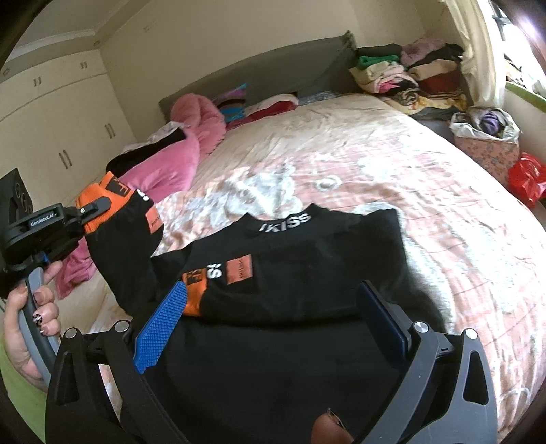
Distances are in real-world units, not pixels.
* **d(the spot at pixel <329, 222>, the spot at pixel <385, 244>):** 11 centimetres
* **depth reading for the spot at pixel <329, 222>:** 34 centimetres
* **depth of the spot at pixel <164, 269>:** 37 centimetres
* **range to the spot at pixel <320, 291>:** 25 centimetres
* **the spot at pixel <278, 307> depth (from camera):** 24 centimetres
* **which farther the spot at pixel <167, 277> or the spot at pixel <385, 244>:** the spot at pixel <167, 277>
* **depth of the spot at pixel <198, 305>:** 27 centimetres
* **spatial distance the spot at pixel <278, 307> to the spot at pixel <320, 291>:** 6 centimetres
